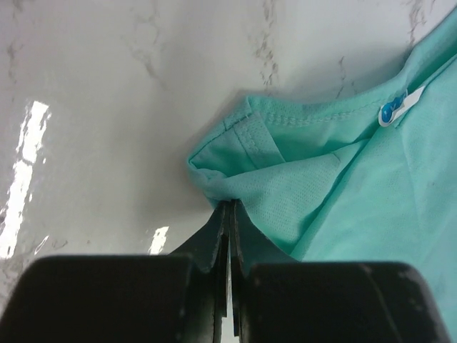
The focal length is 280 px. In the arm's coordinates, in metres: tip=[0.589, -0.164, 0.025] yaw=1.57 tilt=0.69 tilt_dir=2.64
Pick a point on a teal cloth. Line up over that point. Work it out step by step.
Teal cloth: at (338, 187)
Where the gripper would land: (225, 203)
Gap right in the image ≈ 0.066 m
Gap up in the image ≈ 0.005 m
Image right, in the arm's axes = (cos(yaw), sin(yaw)) = (cos(1.57), sin(1.57)) = (0.001, 1.000)
Image up, in the arm's axes = (-sin(yaw), cos(yaw)) = (-1.000, 0.001)
Move = gap right * image right + gap up * image up = 0.066 * (0.001, 1.000) + 0.005 * (-1.000, 0.001) = (-0.005, 0.066) m
New position = tip + move = (0.589, -0.164) + (-0.005, 0.066) = (0.584, -0.098) m
Length of the move = sqrt((-0.005)^2 + 0.066^2) = 0.066 m
Lined up before the move (within 0.02 m)? 0.066 >= 0.02, so no
